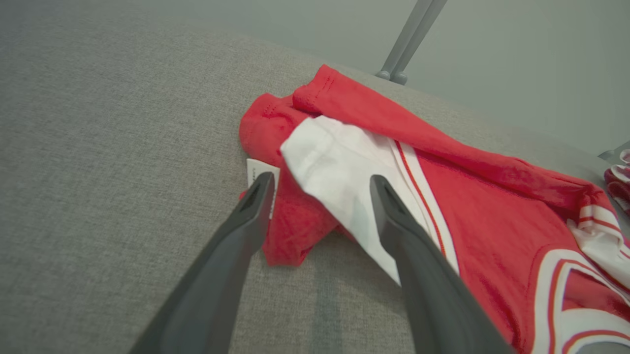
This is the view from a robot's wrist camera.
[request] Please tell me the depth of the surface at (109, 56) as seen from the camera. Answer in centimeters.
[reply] Roughly 18.5 cm
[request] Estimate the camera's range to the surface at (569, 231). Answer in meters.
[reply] Roughly 0.191 m
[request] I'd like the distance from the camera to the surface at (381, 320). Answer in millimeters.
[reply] Roughly 125 mm
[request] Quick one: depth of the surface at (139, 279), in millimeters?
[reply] Roughly 107 mm
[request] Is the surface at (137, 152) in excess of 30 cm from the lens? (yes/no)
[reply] No
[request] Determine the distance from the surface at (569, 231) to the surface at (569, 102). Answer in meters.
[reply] Roughly 0.775 m
